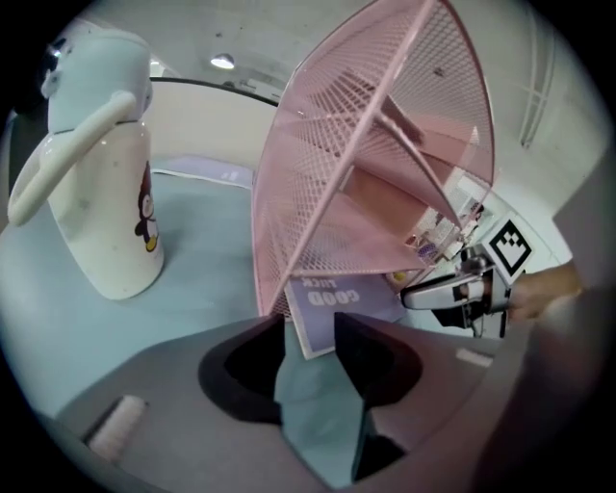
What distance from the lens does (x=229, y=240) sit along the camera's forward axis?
7.19 inches

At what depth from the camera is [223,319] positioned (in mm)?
108

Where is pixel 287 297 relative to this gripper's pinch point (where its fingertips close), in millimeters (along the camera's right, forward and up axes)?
(-31, 39, -5)

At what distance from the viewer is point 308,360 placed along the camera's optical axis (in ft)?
0.360

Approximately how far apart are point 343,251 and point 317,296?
74 millimetres

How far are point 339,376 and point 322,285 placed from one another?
102mm

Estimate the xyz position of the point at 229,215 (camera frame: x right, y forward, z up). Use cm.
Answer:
(-13.4, 22.2, 4.7)

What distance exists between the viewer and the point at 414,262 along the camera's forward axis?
6.73 inches

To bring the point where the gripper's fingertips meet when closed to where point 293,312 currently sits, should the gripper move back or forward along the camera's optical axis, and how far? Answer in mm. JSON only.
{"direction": "forward", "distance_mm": 27}

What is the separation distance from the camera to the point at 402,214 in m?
0.239

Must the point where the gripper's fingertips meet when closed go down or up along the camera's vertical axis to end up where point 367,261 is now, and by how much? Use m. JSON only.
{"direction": "up", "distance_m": 0.037}

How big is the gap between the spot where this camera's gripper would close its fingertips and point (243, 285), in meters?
0.085

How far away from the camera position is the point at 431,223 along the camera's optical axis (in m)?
0.235

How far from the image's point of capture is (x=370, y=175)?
0.311 meters

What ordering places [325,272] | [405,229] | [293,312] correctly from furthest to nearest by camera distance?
[405,229], [293,312], [325,272]

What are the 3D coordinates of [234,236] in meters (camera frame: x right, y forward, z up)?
(-0.106, 0.191, 0.010)

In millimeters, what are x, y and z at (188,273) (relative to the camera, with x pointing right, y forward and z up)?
(-124, 121, -32)

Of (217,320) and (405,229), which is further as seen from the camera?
(405,229)

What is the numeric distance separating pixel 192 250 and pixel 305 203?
158 mm

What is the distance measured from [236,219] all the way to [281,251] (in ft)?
0.574

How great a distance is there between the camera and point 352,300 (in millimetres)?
179

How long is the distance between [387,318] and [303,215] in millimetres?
204

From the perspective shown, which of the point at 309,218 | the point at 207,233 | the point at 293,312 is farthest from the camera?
the point at 207,233

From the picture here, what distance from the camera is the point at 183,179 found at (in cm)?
24.6

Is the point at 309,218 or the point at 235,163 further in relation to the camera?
the point at 235,163

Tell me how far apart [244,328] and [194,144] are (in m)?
0.567

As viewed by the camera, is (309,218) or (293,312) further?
(293,312)
